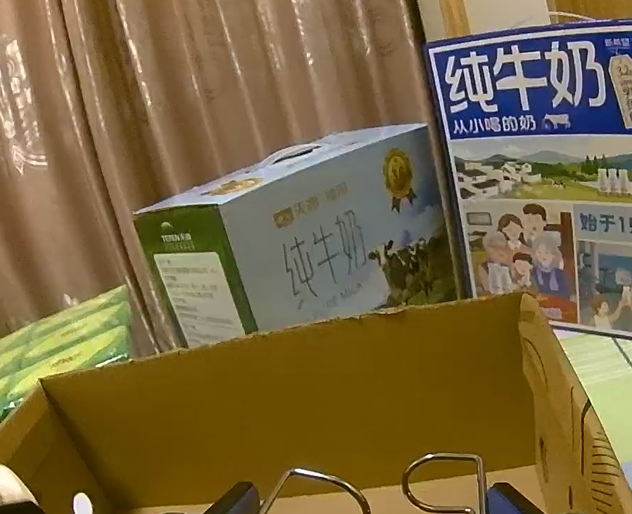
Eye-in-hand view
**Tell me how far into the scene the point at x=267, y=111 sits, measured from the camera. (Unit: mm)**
1299

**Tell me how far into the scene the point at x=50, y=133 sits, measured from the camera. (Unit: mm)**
1339

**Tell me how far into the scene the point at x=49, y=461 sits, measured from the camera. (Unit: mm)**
314

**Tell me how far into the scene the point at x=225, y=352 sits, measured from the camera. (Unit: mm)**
300

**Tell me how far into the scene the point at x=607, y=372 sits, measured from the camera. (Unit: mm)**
375

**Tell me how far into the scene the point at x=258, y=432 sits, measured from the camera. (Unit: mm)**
319

